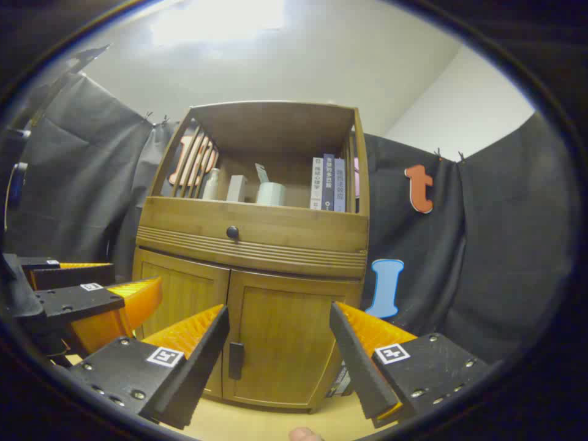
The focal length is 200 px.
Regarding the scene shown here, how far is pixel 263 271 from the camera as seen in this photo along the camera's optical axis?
1.146 feet

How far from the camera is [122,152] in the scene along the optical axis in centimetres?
65.2

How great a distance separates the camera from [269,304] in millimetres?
332

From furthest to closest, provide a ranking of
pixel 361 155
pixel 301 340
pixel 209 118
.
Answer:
pixel 209 118
pixel 361 155
pixel 301 340

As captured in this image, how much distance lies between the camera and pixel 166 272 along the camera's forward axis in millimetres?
340

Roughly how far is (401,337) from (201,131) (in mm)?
989

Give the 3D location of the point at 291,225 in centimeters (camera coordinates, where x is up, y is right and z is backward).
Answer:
(-1.1, -0.4, -37.6)

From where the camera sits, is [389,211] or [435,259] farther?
[389,211]

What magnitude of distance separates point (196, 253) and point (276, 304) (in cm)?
19.3

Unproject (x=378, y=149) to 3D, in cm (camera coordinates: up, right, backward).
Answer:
(45.4, 48.4, -97.7)

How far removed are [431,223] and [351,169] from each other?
592 mm

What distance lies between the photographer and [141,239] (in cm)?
35.4

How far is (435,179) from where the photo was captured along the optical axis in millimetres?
851

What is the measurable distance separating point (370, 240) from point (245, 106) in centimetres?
83.0

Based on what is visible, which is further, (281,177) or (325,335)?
(281,177)

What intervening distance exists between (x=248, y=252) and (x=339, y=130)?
610 millimetres

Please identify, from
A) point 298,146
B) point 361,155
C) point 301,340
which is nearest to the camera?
point 301,340

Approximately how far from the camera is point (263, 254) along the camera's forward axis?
354mm

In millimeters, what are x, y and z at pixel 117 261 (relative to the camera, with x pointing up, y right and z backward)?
(-211, -799, -607)

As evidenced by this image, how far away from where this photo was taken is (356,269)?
0.347m

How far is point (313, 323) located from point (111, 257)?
2.996 feet

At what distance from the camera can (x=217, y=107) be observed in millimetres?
585

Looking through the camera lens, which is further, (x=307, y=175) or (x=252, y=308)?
(x=307, y=175)
